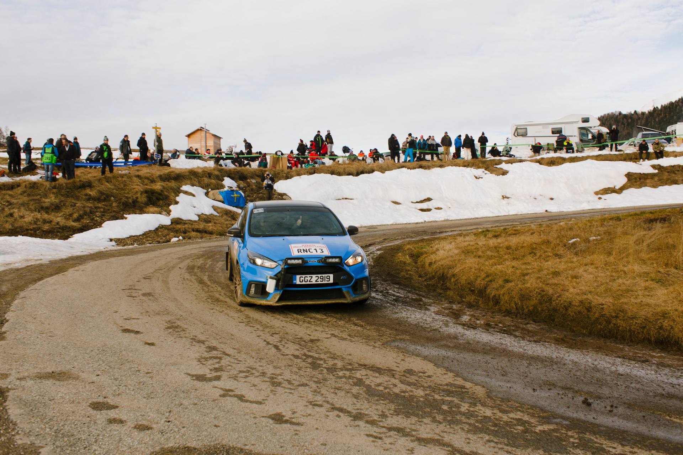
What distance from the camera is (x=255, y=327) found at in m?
5.47

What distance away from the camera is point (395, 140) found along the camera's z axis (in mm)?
30812

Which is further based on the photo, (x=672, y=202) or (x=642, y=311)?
(x=672, y=202)

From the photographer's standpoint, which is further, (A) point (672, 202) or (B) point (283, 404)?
(A) point (672, 202)

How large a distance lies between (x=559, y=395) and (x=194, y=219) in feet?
56.6

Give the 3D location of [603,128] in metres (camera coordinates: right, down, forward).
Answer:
(23.02, -8.66, 39.25)

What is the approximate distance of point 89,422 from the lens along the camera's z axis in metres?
3.03

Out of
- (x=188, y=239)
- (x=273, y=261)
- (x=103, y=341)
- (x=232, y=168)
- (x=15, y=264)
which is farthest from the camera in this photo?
(x=232, y=168)

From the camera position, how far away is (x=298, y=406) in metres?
3.38

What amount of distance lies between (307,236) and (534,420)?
4.39 meters

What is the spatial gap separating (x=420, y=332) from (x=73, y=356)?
3.73 meters

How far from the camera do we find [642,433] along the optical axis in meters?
3.12

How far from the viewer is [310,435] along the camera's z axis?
296cm

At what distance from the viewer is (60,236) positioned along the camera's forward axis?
14406 millimetres

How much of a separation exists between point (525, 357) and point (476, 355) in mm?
502

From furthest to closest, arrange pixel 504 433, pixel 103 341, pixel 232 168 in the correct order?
pixel 232 168
pixel 103 341
pixel 504 433

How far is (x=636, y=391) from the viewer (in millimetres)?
3855

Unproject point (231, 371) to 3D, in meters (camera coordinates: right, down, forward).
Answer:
(-0.99, 1.30, 4.03)

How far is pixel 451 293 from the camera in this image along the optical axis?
25.3 ft

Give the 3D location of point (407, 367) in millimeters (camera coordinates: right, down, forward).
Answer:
(630, 1341, 4273)

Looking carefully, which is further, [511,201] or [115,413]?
[511,201]

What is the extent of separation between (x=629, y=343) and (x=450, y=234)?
33.7 ft

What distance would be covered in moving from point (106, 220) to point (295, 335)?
1390 cm
